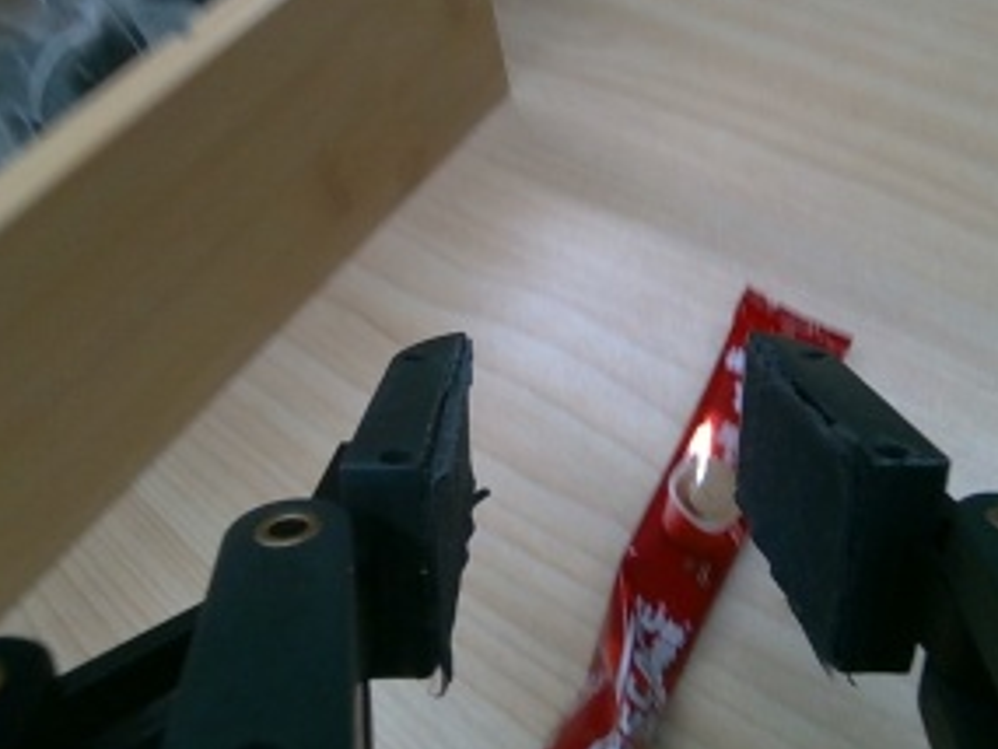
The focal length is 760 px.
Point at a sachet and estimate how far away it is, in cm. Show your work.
Pixel: (670, 579)
Opposite edges: (641, 520), (732, 564)
Apparent span = sqrt((732 - 641)^2 + (564 - 520)^2) = 101 px
Physical span ≈ 2.1 cm
Distance = focal length * physical span / apparent span = 760 * 2.1 / 101 = 15.8 cm
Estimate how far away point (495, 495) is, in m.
0.175
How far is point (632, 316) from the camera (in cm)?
19.4
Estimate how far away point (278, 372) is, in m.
0.200
